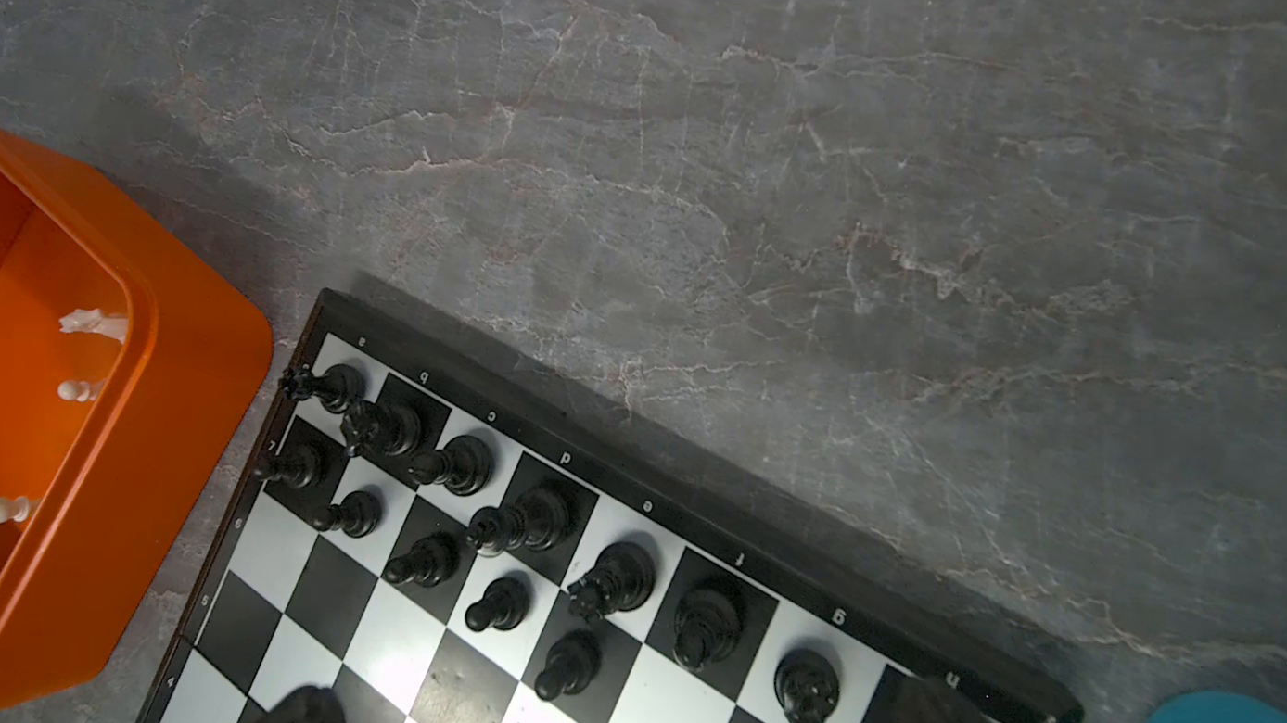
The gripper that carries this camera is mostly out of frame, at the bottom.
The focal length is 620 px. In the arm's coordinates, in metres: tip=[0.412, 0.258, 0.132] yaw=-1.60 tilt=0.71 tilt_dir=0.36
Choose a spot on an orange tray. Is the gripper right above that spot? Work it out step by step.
Orange tray: pixel (9, 629)
Going straight down, the gripper lands at: (707, 599)
Error right in the picture ~ -0.258 m
Error up in the picture ~ -0.019 m
Picture right, in the arm's axes = (cos(yaw), sin(yaw)) = (cos(-1.60), sin(-1.60)) = (-0.029, -1.000)
Picture up, in the arm's axes = (-sin(yaw), cos(yaw)) = (1.000, -0.029)
Move = error right * picture right + error up * picture up = -0.258 * (-0.029, -1.000) + (-0.019) * (1.000, -0.029) = (-0.012, 0.259) m
Target = tip + move = (0.412, 0.258) + (-0.012, 0.259) = (0.400, 0.517) m
Distance to move = sqrt((-0.012)**2 + 0.259**2) = 0.259 m
Lined up (within 0.02 m)? 0.259 >= 0.02, so no
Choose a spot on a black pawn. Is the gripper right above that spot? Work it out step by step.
Black pawn: pixel (572, 660)
Going straight down, the gripper lands at: (707, 599)
Error right in the picture ~ -0.043 m
Error up in the picture ~ -0.019 m
Picture right, in the arm's axes = (cos(yaw), sin(yaw)) = (cos(-1.60), sin(-1.60)) = (-0.029, -1.000)
Picture up, in the arm's axes = (-sin(yaw), cos(yaw)) = (1.000, -0.029)
Move = error right * picture right + error up * picture up = -0.043 * (-0.029, -1.000) + (-0.019) * (1.000, -0.029) = (-0.018, 0.044) m
Target = tip + move = (0.412, 0.258) + (-0.018, 0.044) = (0.394, 0.302) m
Distance to move = sqrt((-0.018)**2 + 0.044**2) = 0.048 m
Lined up (within 0.02 m)? 0.048 >= 0.02, so no
